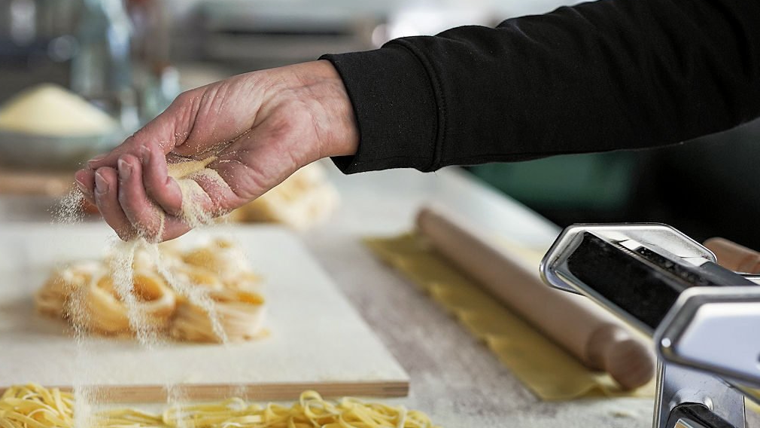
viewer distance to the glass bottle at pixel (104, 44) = 218.8 centimetres.
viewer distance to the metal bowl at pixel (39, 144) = 185.1 centimetres.
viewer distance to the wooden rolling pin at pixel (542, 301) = 141.6 centimetres.
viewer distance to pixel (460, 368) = 135.7 centimetres.
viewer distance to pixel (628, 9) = 118.5 centimetres.
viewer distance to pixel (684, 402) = 113.0 centimetres.
